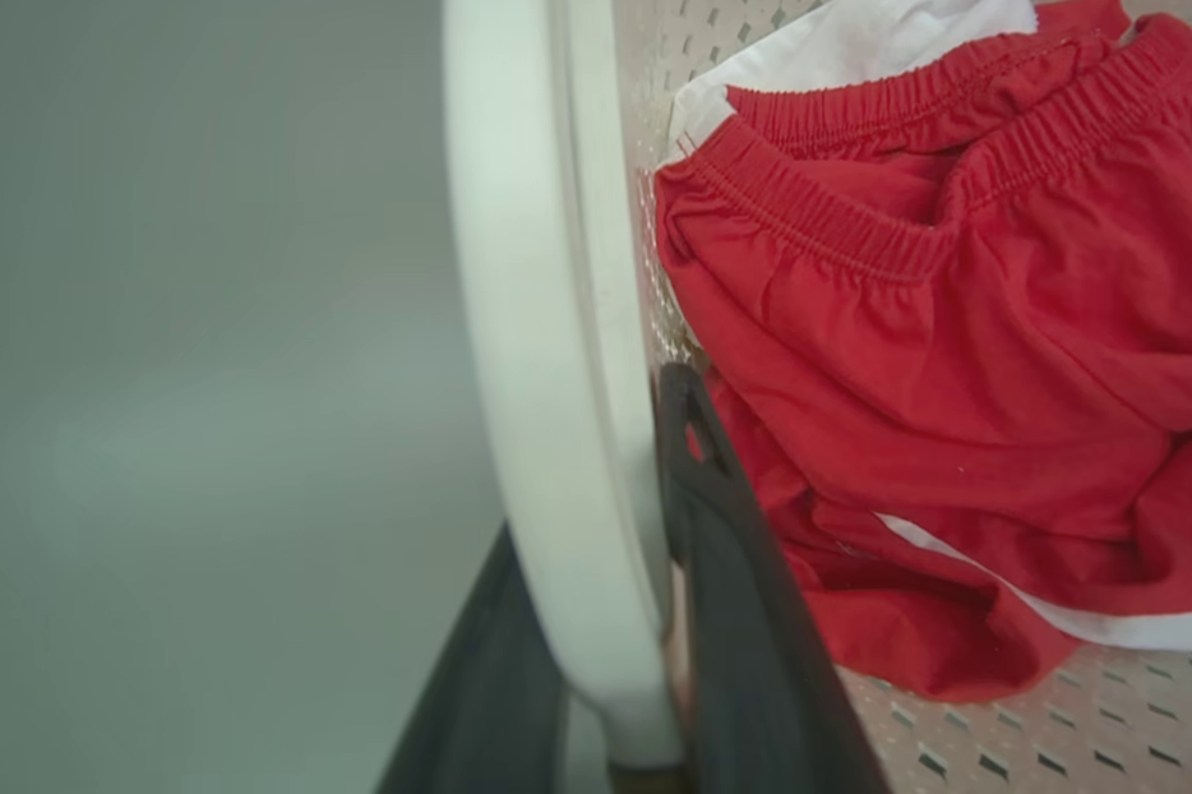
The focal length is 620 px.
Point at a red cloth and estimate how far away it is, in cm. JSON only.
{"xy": [1025, 298], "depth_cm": 15.5}
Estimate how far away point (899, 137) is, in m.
0.170
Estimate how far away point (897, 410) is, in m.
0.159
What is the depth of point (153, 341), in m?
0.355
